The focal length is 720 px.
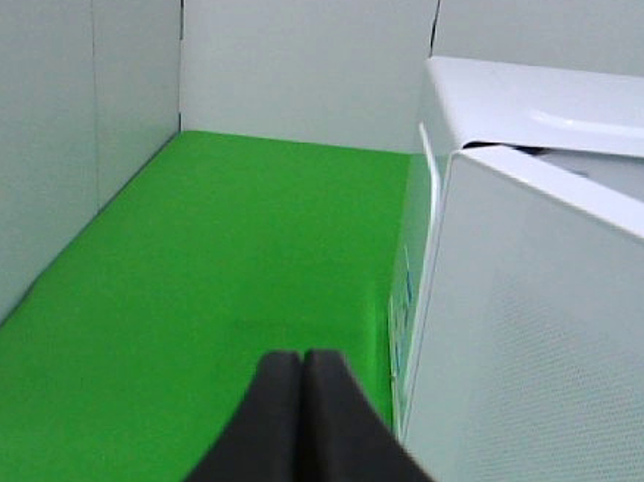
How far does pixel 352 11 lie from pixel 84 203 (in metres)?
0.44

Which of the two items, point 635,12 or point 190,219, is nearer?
point 190,219

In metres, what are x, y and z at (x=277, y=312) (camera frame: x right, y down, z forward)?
(-0.040, 0.063, 0.645)

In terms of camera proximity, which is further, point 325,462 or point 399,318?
point 399,318

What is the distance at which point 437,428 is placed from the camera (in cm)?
36.8

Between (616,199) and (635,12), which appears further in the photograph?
(635,12)

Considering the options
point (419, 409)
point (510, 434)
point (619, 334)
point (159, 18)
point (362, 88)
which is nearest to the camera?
point (619, 334)

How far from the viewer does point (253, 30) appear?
0.98m

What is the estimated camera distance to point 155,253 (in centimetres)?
72.5

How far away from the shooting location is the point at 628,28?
936 mm

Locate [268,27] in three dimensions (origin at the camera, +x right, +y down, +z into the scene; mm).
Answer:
(-73, -290, 973)

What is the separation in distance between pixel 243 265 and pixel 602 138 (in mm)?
422

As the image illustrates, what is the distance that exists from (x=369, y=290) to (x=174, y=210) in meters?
0.26

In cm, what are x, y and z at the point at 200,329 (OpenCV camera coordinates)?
(-10.2, 7.5, 61.0)

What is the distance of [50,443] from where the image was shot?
1.578 ft

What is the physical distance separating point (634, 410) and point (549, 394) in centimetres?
4.0

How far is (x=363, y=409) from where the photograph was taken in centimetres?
9.7

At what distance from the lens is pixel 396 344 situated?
515mm

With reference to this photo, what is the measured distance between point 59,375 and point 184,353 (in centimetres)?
9.4

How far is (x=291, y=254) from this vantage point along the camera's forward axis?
0.74 m

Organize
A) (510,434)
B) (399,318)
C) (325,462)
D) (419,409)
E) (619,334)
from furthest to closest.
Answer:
(399,318), (419,409), (510,434), (619,334), (325,462)

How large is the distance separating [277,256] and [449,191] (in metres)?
0.42

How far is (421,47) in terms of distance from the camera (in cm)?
96.9
